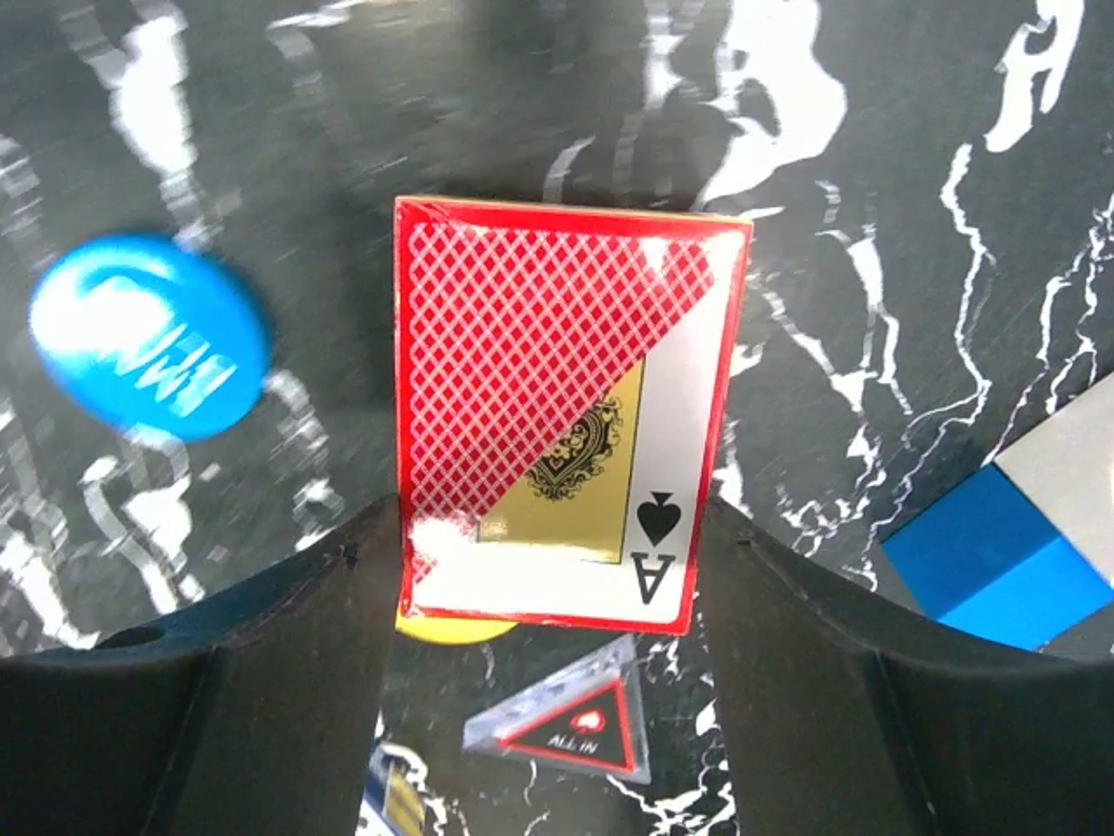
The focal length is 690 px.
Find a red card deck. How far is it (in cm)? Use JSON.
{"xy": [566, 401], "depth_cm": 13.2}
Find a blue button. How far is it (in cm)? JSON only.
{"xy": [147, 356], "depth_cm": 15.7}
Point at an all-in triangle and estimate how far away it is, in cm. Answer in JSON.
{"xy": [575, 728], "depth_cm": 23.2}
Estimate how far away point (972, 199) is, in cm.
15.2
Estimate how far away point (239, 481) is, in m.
0.184
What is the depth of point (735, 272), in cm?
12.3
